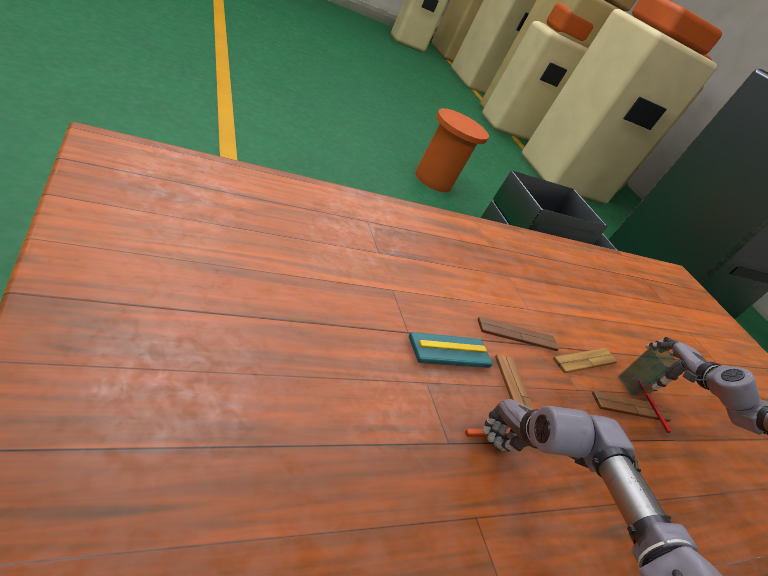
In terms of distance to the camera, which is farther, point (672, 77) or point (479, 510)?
point (672, 77)

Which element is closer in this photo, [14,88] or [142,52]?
[14,88]

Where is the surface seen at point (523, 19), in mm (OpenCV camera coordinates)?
(1708, -3288, 6131)

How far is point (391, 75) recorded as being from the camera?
221.77 inches

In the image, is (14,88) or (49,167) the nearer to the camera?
(49,167)

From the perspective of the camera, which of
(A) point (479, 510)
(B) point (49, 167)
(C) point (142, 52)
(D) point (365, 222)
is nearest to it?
(A) point (479, 510)

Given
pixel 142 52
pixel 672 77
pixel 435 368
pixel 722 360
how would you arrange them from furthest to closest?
pixel 672 77, pixel 142 52, pixel 722 360, pixel 435 368

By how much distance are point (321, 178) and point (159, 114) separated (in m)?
1.032

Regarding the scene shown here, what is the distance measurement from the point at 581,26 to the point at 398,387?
5.399m

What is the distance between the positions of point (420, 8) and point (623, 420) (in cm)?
671.5

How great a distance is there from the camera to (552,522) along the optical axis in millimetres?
917

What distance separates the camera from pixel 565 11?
5.030 m

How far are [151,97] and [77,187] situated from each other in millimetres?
2437

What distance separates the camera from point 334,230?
132.4 centimetres

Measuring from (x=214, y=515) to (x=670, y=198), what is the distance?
424.4 cm

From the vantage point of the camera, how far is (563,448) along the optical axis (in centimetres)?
75.4

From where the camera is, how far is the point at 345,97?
452.6 centimetres

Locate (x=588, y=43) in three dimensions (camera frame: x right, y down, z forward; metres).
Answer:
(2.156, -2.578, 5.278)

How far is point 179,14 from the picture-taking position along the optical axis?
14.264 feet

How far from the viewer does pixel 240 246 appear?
3.684ft

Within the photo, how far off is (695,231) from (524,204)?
1.707 m

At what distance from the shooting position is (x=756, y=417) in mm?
1073

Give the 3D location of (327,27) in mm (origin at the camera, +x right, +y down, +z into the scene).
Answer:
(-678, -3126, 6008)
